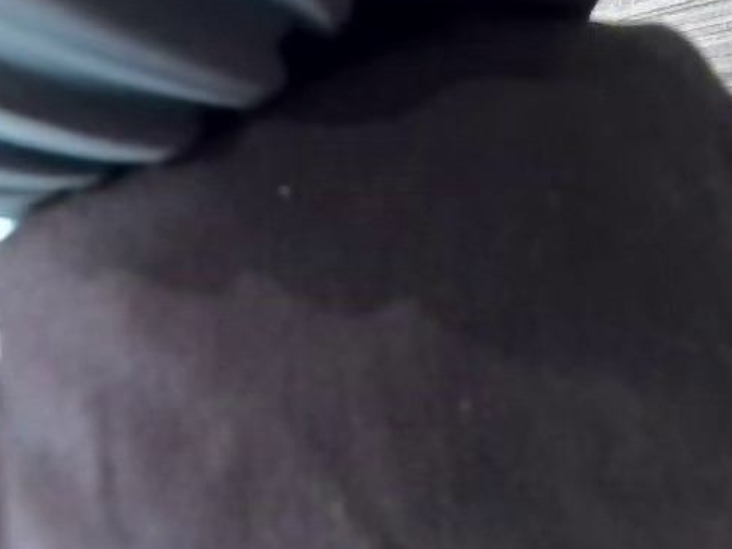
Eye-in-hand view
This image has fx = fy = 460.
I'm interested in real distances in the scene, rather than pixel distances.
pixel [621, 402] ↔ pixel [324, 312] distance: 4.2 centimetres
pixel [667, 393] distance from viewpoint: 6.0 centimetres
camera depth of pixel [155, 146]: 6.7 centimetres
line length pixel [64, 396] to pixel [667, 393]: 8.1 centimetres
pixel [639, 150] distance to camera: 6.7 centimetres
